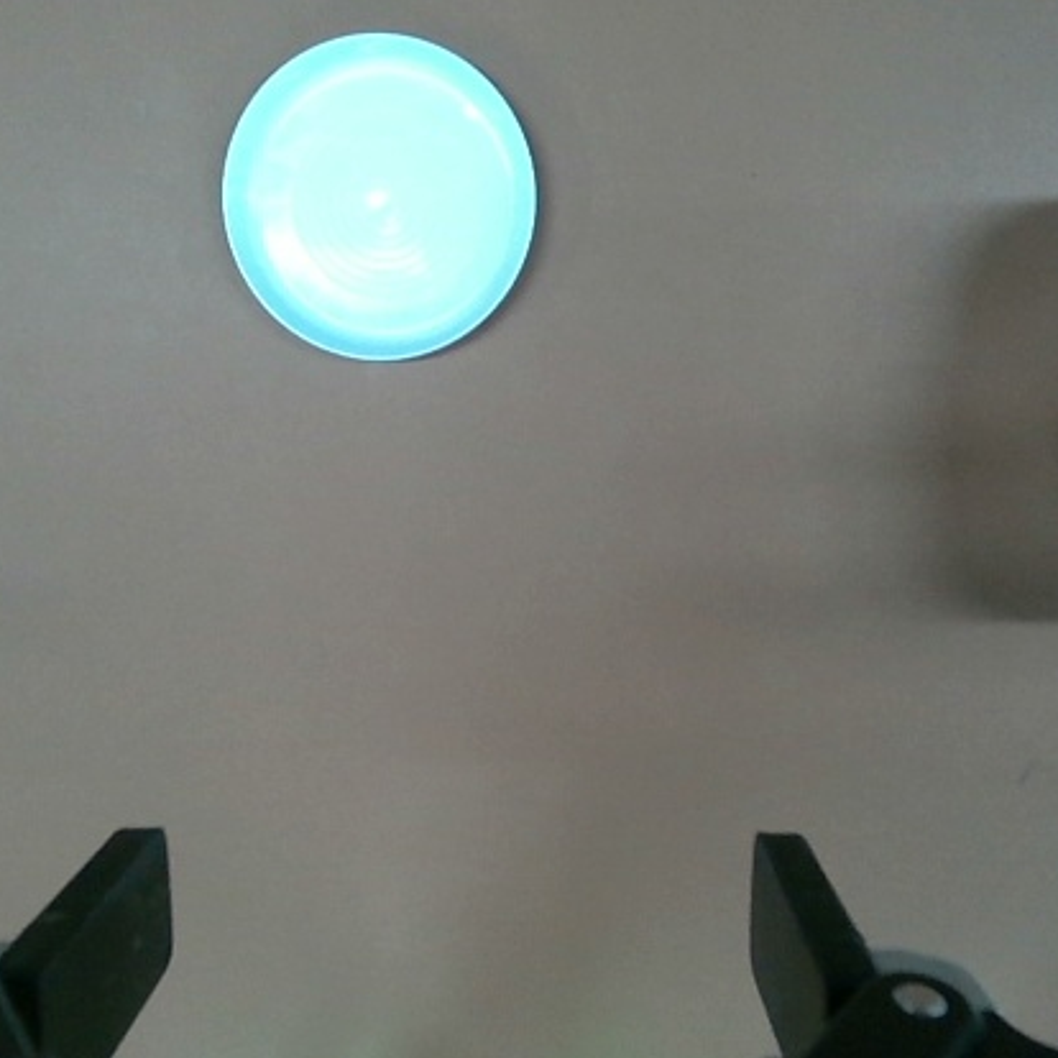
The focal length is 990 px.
Determine the physical width of the light blue plate. I need it in m. Round it.
=> Something like 0.18 m.
